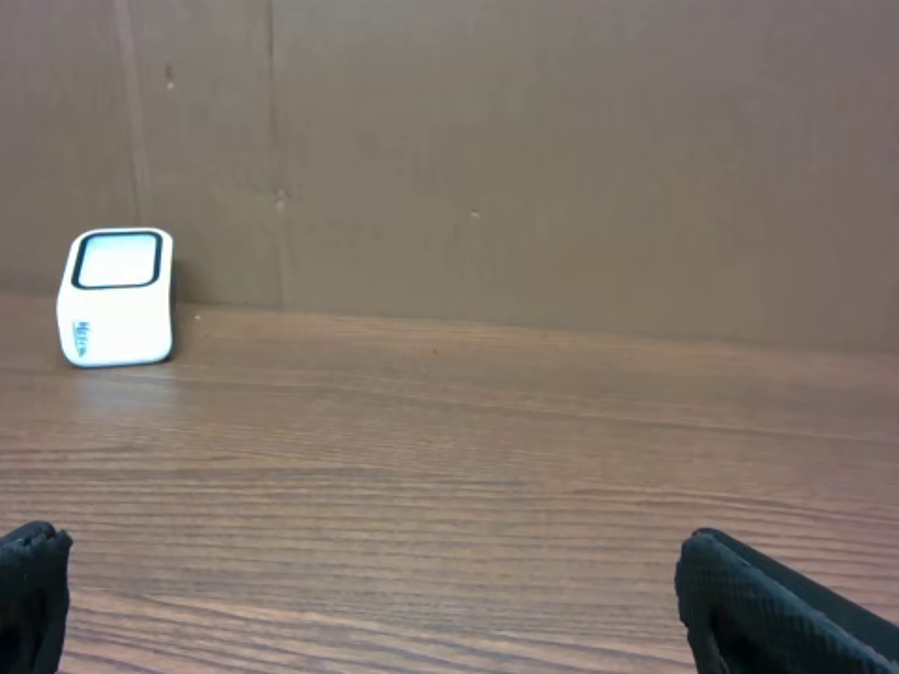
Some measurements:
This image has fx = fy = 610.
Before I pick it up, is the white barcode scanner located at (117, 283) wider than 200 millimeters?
no
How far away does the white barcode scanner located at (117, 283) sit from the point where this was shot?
It's about 20.4 inches away.
